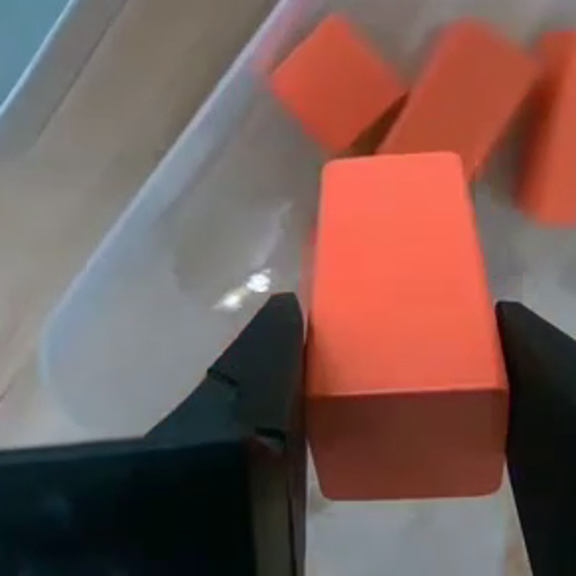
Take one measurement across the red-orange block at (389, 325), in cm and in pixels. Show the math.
True size ≈ 2.8 cm
Endpoints: (310, 325), (494, 325)
Apparent size = 494 - 310 = 184 px
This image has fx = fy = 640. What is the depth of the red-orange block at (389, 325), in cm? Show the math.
Distance = focal length × true size / apparent size = 640 × 2.8 / 184 = 9.7 cm
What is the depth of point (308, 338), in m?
0.096
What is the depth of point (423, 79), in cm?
19.0
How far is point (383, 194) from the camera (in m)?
0.123
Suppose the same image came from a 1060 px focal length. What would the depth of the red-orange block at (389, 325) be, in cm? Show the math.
Distance = focal length × true size / apparent size = 1060 × 2.8 / 184 = 16.1 cm
